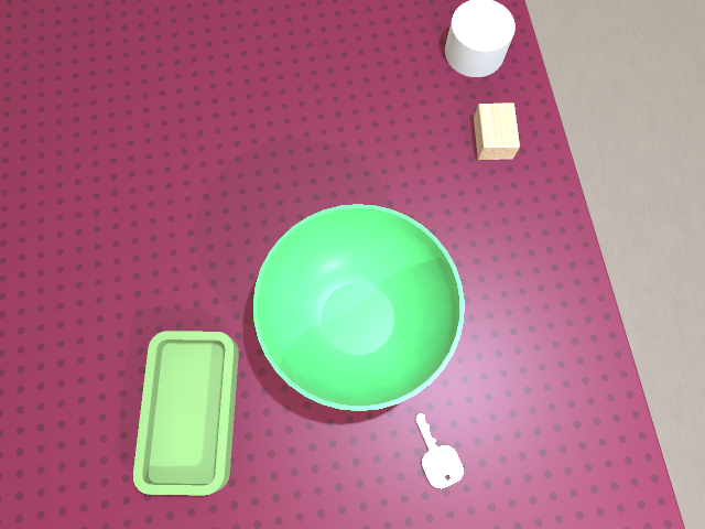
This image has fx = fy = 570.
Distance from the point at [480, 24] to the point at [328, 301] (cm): 27.5 centimeters
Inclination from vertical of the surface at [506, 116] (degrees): 90 degrees
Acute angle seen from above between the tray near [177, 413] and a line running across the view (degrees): 89 degrees
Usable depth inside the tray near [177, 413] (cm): 1.3 centimeters
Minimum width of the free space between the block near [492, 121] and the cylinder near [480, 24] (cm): 4.2 centimeters
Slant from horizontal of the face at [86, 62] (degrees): 0 degrees
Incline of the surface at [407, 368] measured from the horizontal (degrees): 50 degrees
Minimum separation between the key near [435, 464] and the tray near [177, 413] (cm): 13.8 centimeters
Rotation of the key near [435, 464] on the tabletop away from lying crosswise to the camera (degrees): 67 degrees
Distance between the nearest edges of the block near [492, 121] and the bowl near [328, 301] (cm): 10.7 centimeters
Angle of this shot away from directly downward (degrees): 17 degrees
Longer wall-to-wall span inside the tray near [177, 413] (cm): 10.3 centimeters
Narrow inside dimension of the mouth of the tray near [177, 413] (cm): 5.2 centimeters
